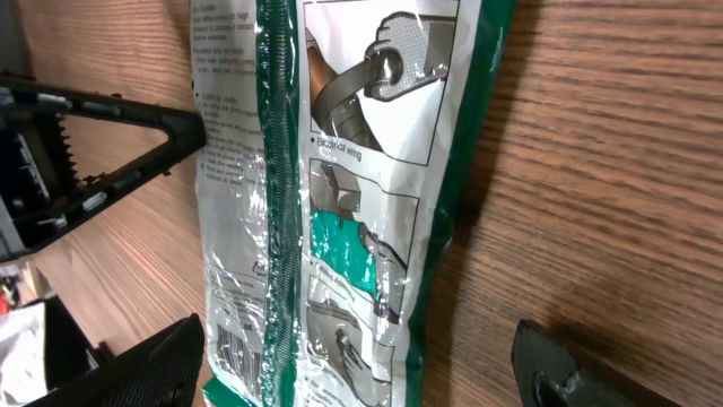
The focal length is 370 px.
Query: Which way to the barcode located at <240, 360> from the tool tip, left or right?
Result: left
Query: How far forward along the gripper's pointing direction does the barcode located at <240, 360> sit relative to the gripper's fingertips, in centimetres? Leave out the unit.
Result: 6.1
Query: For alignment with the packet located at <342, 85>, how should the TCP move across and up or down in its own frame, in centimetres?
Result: 0.4 to the left, then 5.8 up
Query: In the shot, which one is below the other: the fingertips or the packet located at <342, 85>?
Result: the fingertips
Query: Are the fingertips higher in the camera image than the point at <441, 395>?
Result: yes
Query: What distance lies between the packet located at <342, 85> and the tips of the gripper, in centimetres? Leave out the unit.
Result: 6.8
